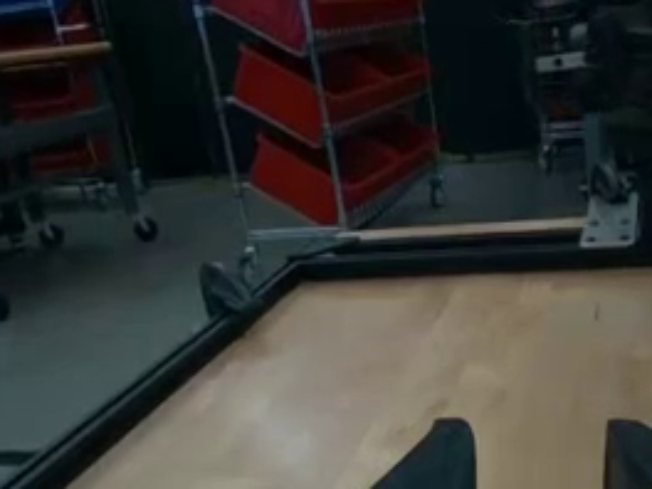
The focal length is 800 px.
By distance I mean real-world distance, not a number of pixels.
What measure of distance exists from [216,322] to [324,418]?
8.05 inches

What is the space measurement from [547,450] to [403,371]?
153 millimetres

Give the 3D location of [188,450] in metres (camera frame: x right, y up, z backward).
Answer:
(-0.084, -0.130, -0.515)

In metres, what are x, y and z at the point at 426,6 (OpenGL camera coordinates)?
(0.517, 1.201, -4.136)

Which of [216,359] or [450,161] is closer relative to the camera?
[216,359]

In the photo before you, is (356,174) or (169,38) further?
(169,38)

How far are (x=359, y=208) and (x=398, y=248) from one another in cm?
262.0

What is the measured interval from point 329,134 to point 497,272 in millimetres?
2646

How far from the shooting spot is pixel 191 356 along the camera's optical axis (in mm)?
642

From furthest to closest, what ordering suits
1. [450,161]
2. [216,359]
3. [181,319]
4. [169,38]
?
[169,38], [450,161], [181,319], [216,359]

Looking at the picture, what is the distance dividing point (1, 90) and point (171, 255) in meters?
1.298

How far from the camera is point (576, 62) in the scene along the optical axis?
525mm

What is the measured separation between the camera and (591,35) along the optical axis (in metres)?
0.500

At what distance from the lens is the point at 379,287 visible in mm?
751

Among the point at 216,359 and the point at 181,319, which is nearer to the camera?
the point at 216,359

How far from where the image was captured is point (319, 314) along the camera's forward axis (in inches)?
27.83

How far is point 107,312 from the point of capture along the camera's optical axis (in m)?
3.243

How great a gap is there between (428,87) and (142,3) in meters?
1.988

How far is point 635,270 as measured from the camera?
66.8cm

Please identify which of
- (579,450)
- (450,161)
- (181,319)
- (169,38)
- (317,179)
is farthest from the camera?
(169,38)

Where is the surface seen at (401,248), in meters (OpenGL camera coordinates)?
(0.082, -0.004, -0.860)

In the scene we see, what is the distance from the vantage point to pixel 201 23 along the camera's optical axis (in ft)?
11.628

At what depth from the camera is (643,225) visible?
2.287 ft
